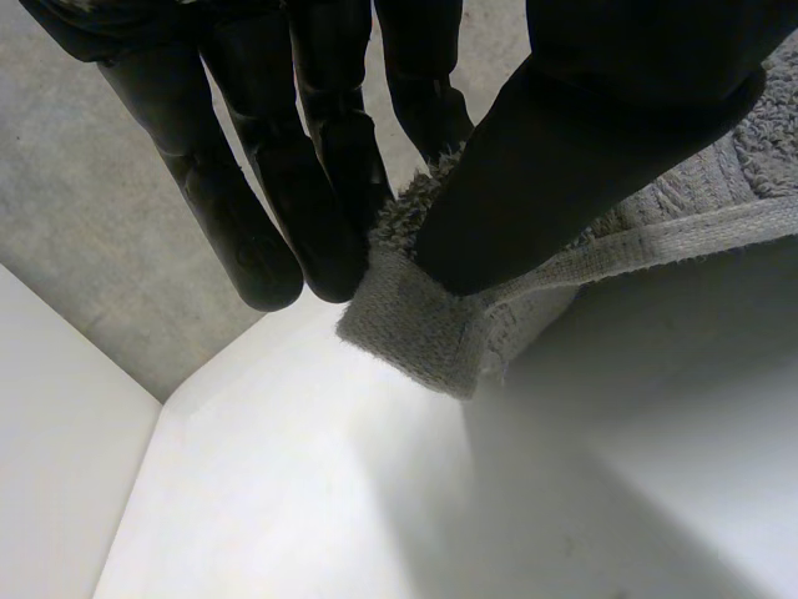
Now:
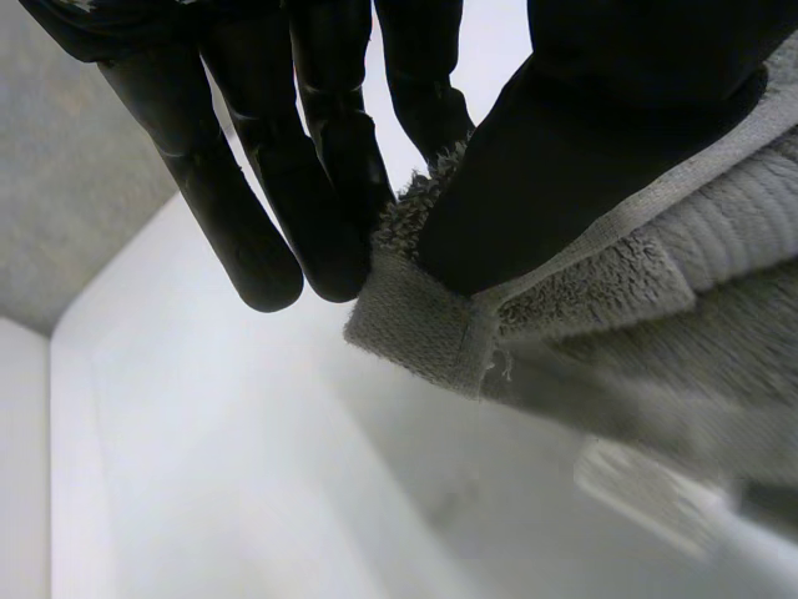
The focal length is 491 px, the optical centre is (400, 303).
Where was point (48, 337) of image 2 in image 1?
[161, 404]
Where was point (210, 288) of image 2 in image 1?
[299, 371]
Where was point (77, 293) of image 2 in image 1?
[196, 368]
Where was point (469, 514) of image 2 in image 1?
out of view
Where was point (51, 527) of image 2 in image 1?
[102, 579]
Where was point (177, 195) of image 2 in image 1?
hidden
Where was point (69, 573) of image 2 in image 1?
out of view
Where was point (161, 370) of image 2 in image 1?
[237, 440]
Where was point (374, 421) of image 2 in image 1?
[411, 512]
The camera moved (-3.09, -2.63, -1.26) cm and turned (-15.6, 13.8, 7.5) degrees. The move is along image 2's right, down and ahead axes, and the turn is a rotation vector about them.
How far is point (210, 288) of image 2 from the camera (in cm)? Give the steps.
Same point in image 1: (299, 371)
Lens distortion: small
Without the rotation = (299, 371) rotated by (15.6, -13.8, -7.5) degrees = (169, 258)
Parallax in x = 169 - 210 = -41 px
Pixels from centre = 169 - 400 = -231 px
Depth = (focal length * move right - pixels from centre * move ahead) / parallax = (491 * (-3.09) - (-231) * (-1.26)) / (-41) = (-1517.19 - 291.06) / (-41) = -1808.25 / (-41) = 44.1 cm
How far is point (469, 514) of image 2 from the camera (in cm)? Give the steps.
Same point in image 1: out of view, so can't triangulate
Depth ≈ 20.7 cm
